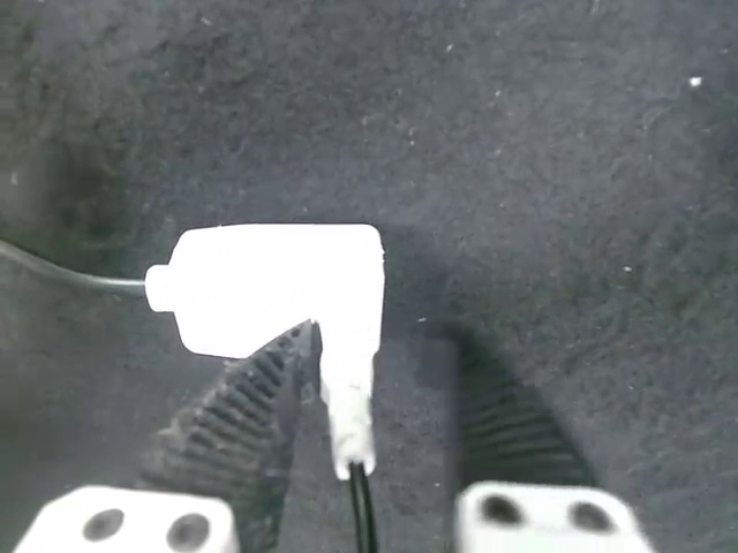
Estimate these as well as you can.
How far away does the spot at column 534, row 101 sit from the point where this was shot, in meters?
0.112
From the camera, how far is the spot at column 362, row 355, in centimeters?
12.4
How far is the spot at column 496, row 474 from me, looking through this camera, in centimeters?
8.3
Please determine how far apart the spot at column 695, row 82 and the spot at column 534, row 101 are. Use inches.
1.3
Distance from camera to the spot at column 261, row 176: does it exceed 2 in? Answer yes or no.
Yes
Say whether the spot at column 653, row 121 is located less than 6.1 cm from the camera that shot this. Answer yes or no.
No
